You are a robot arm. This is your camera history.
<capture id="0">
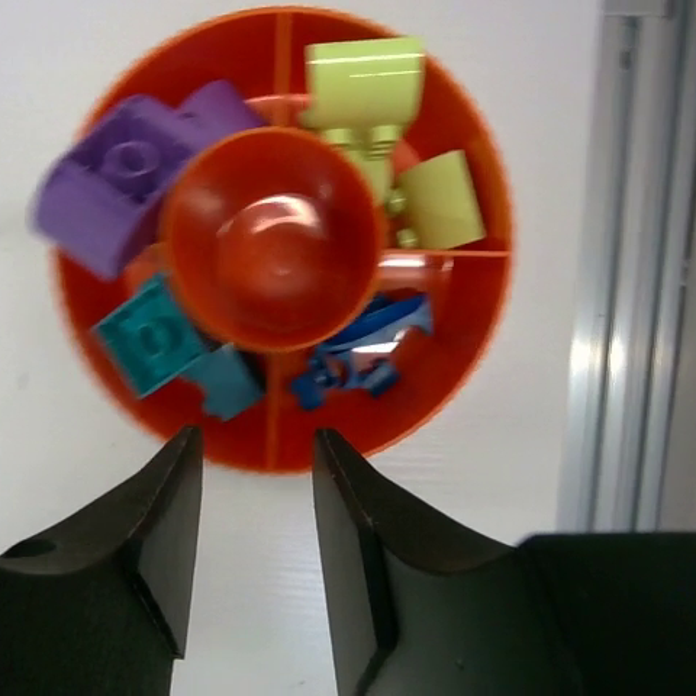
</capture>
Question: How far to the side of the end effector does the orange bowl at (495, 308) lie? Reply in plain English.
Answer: Probably 3.0 in to the right.

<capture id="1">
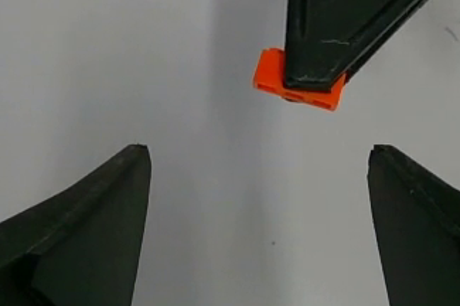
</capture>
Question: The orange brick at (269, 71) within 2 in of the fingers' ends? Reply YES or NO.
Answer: YES

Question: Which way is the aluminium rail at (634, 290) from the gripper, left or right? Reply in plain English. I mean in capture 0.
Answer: I'd say right.

